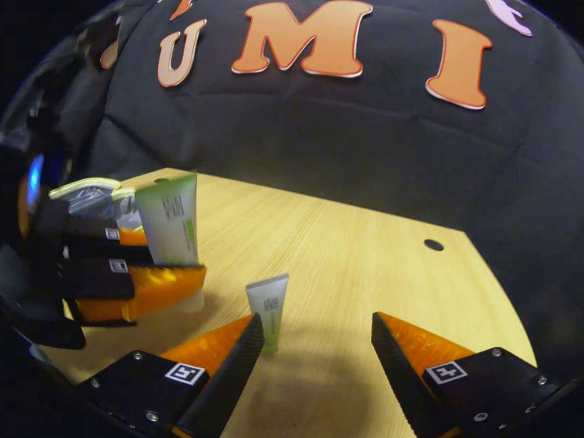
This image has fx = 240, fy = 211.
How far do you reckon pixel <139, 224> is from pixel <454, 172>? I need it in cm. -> approx 77.5 centimeters
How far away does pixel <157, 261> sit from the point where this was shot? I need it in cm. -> About 18.8 centimeters from the camera.
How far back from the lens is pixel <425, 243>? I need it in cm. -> Roughly 48.2 centimeters from the viewpoint.
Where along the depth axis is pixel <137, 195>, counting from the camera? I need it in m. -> Approximately 0.157 meters.
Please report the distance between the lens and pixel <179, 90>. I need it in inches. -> Somewhere near 24.5 inches.
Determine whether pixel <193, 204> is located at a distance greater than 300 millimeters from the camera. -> No.
